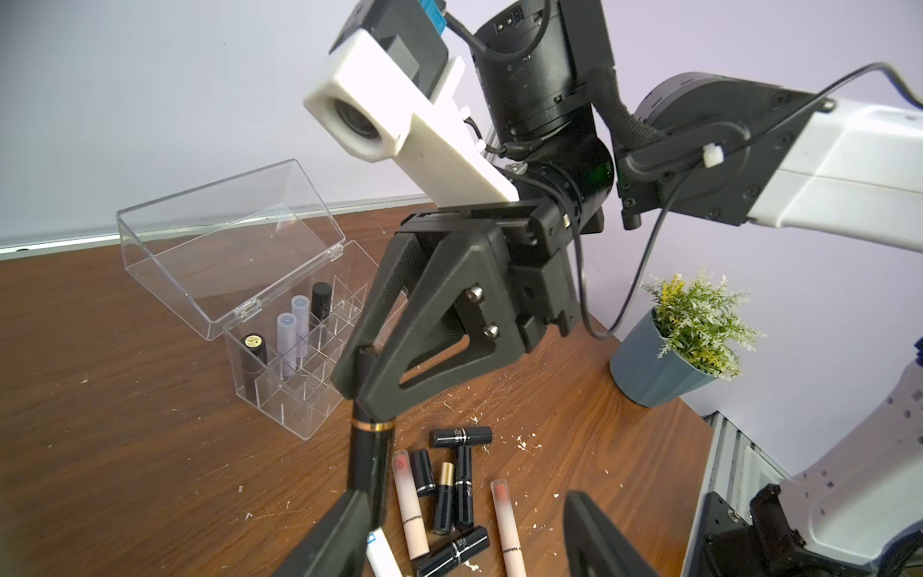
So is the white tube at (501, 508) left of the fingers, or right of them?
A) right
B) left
A) right

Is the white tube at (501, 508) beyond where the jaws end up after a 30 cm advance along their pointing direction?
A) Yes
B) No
B) No

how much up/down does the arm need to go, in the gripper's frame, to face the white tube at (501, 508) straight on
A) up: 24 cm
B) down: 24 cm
B) down: 24 cm

